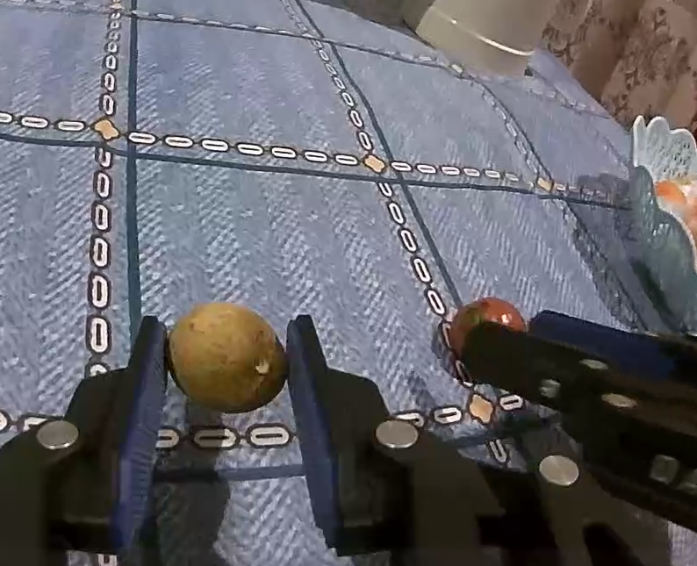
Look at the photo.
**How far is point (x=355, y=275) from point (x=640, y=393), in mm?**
120 mm

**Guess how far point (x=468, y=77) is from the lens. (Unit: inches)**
15.2 in

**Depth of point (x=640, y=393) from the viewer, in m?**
0.116 m

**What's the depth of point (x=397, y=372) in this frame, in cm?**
18.7 cm

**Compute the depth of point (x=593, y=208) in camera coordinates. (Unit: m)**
0.329 m

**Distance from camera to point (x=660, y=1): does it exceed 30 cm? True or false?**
true

